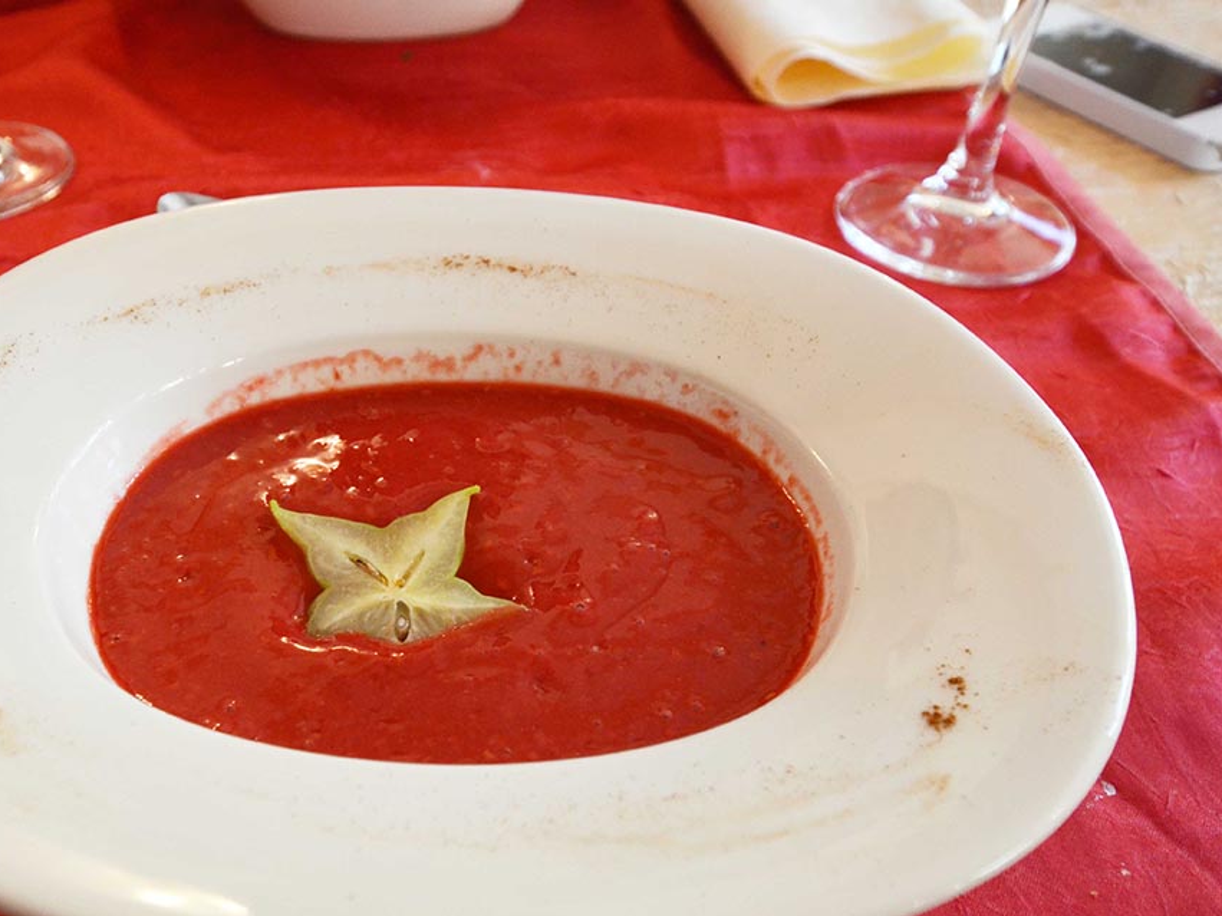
The camera is separated from the red tomato soup by 38 centimetres.
The wine glass base at [954, 230] is at a depth of 52 centimetres.
Of the star fruit slice and point [842, 75], the more distant from the viewpoint is point [842, 75].
For point [641, 526] versus point [119, 16], closer to the camera is point [641, 526].
Point [148, 351] is at a depth of 40 centimetres.
The straight-line distance between the star fruit slice at [392, 572] and the wine glass base at [954, 230] is 25 centimetres.
Straight-line distance, the red tomato soup at [544, 536] to point [842, 75]: 28 centimetres.
